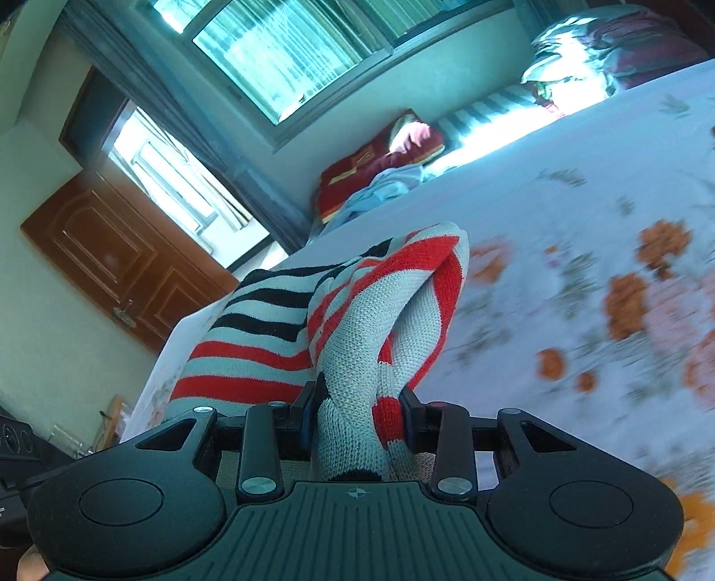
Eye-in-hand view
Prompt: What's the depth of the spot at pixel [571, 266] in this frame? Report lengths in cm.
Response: 22.2

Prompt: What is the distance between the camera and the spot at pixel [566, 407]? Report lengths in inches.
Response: 6.5

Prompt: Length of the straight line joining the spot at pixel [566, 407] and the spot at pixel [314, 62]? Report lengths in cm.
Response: 197.7

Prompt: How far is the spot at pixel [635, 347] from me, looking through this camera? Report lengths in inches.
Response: 6.0

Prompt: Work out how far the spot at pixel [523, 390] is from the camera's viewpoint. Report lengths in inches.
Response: 7.6

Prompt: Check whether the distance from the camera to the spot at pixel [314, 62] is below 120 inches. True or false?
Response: true

